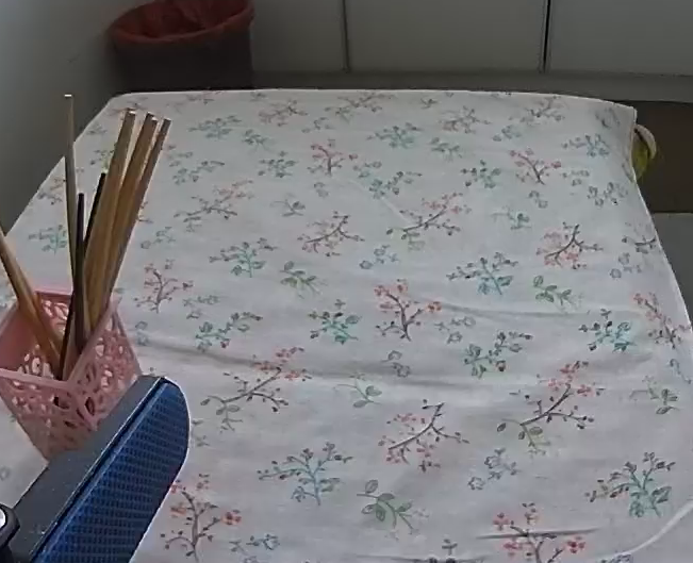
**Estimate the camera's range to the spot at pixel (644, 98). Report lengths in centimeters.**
about 123.9 centimeters

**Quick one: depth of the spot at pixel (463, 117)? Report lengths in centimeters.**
about 67.4 centimeters

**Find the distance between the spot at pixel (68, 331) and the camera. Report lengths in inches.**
about 15.2 inches

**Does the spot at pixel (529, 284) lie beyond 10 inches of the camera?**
yep

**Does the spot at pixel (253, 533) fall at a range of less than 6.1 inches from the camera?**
nope

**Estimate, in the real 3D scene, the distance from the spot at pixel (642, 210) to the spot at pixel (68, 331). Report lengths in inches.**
about 19.6 inches

